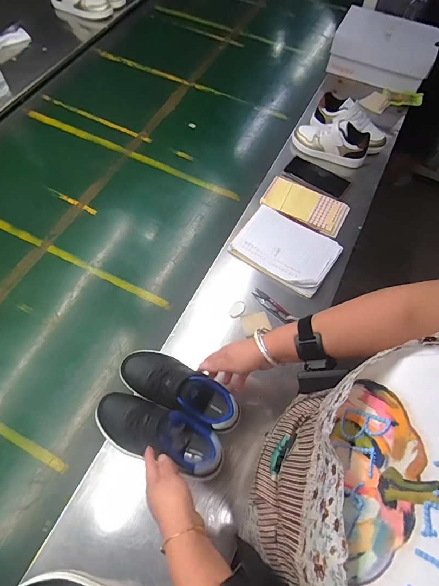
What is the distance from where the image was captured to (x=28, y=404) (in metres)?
0.645

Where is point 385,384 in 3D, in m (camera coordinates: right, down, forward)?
(0.120, 0.066, 0.248)

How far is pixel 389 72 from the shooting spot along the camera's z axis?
39.62 inches

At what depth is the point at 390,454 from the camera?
219mm

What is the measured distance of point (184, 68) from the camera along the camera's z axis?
137.4 cm

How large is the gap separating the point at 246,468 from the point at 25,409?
1.375ft

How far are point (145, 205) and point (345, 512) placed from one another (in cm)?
79.8

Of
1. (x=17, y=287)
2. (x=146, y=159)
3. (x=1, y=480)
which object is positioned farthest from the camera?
(x=146, y=159)

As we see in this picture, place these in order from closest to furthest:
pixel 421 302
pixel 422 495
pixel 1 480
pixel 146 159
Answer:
pixel 422 495 < pixel 421 302 < pixel 1 480 < pixel 146 159

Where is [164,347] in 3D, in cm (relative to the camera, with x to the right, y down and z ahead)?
(-10.6, 10.6, 67.4)

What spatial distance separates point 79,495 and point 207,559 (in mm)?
291

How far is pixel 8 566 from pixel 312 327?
0.591m

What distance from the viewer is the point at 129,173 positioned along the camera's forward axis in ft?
3.043

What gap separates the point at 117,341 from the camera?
2.304 feet

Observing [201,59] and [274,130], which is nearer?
[274,130]

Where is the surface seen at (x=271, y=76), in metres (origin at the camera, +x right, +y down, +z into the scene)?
(0.163, -0.679, 1.094)

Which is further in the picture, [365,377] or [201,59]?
[201,59]

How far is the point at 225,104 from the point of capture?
1046 millimetres

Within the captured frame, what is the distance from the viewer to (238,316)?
2.311 ft

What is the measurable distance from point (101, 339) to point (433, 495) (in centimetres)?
62.1

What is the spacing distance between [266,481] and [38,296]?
600mm

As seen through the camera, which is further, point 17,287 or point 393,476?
point 17,287

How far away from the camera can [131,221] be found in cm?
85.3
